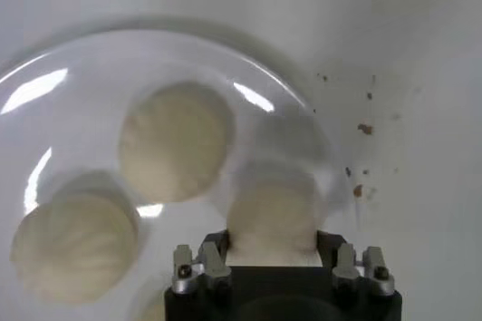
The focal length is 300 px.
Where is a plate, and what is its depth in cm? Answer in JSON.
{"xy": [19, 87], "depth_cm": 22.5}
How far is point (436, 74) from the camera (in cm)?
30.0
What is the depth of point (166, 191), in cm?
24.8
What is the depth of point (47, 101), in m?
0.23
